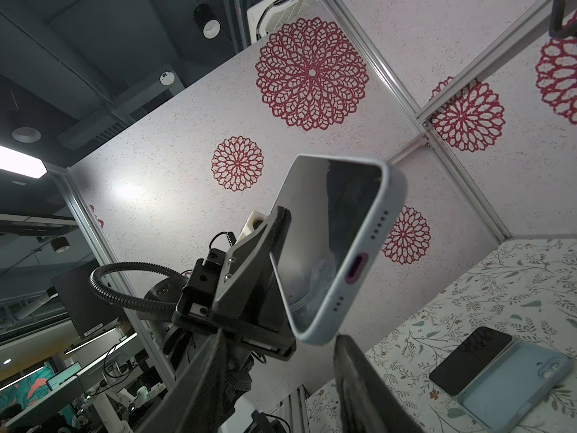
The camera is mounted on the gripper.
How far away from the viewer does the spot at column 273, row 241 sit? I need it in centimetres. 16.7 cm
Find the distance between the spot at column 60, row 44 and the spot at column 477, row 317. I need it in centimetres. 305.2 cm
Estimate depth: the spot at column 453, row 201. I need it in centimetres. 78.6 cm
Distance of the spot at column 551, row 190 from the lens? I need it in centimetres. 58.5 cm
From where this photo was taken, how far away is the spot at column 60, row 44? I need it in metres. 1.892 m
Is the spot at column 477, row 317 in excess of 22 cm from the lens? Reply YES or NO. YES
